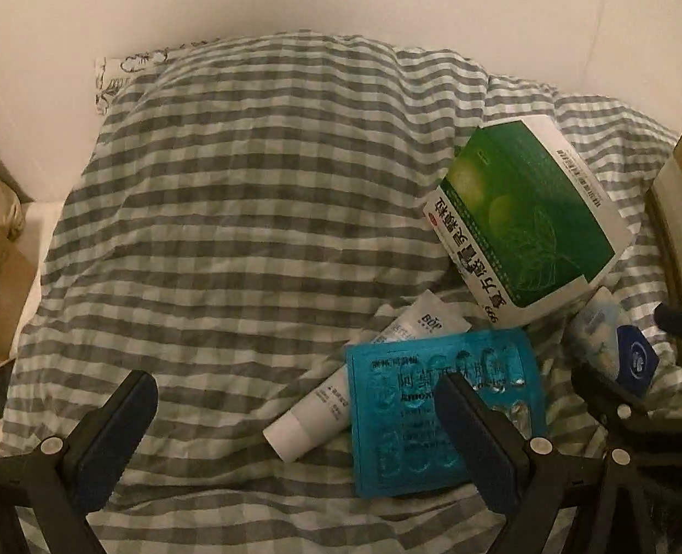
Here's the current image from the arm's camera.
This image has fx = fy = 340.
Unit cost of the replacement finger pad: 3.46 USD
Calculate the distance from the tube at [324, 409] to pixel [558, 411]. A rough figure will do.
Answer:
121 millimetres
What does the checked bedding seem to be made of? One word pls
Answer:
Fabric
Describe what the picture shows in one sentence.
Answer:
A green and white medicine box, a white tube, a teal blister pack and a small blue and white item lie on checked bedding, with black gripper parts at the bottom.
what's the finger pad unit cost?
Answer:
3.46 USD
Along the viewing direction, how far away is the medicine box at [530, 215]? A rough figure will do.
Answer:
129 millimetres
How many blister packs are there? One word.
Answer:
One
